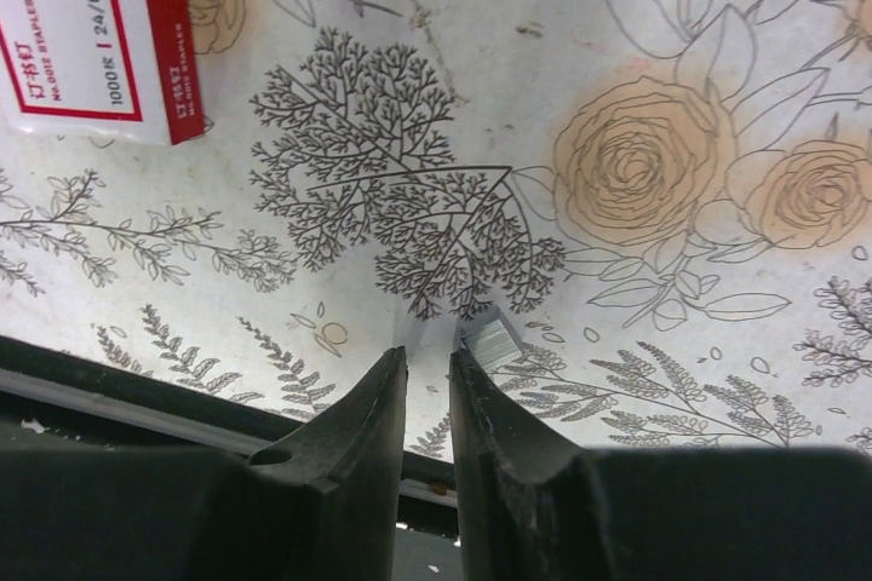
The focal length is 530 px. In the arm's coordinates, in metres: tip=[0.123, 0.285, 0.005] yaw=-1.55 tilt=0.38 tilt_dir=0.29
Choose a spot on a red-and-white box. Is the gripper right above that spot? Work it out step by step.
Red-and-white box: pixel (91, 63)
Spot straight below the gripper: (428, 354)
Gap right in the image ≈ -0.065 m
Gap up in the image ≈ 0.079 m
Image right, in the arm's axes = (cos(yaw), sin(yaw)) = (cos(-1.55), sin(-1.55)) = (0.021, -1.000)
Image up, in the arm's axes = (-sin(yaw), cos(yaw)) = (1.000, 0.021)
Move = gap right · image right + gap up · image up = -0.065 · (0.021, -1.000) + 0.079 · (1.000, 0.021) = (0.078, 0.067) m
Target = tip + move = (0.123, 0.285) + (0.078, 0.067) = (0.201, 0.352) m
Distance to move = √(0.078² + 0.067²) = 0.103 m
Lined up (within 0.02 m)? 0.103 ≥ 0.02, so no
